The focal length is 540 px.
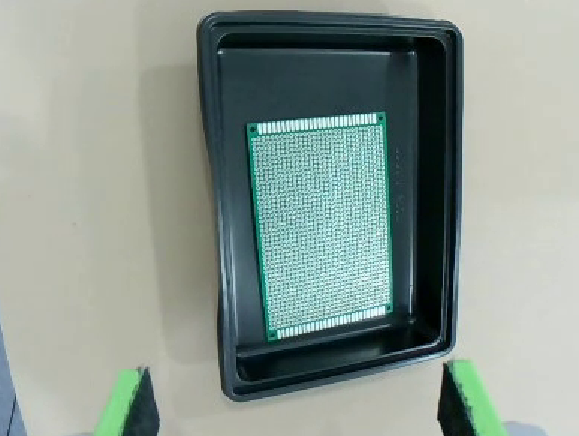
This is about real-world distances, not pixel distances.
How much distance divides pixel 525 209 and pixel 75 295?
0.288 m

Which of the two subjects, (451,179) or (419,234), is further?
(419,234)

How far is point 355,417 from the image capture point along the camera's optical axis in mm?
329

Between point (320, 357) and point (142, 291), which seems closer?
point (142, 291)

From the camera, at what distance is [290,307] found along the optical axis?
0.297 meters

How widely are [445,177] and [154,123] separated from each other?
0.156 m

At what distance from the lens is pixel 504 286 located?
352mm

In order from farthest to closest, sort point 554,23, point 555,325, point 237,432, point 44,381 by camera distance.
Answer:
point 555,325 → point 554,23 → point 237,432 → point 44,381

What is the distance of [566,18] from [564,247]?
169 millimetres

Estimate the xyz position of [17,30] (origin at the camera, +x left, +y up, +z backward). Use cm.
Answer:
(13.1, 8.9, -22.6)

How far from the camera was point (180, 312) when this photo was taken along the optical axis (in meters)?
0.279

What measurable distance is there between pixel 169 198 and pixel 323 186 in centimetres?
8.2

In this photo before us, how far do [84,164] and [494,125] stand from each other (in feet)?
0.803

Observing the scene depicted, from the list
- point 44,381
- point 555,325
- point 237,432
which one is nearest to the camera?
point 44,381

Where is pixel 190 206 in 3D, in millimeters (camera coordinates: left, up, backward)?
(50, 6, -271)

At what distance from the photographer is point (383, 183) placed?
302 millimetres

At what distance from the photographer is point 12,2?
0.728 ft

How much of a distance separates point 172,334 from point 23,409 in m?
0.096

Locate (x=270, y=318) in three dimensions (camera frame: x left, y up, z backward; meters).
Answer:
(0.011, -0.055, -0.294)

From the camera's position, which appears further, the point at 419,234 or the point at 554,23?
the point at 554,23

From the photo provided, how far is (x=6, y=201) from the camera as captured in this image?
0.784 feet

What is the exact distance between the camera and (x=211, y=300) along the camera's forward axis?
0.284 meters

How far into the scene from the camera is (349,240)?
0.302 meters
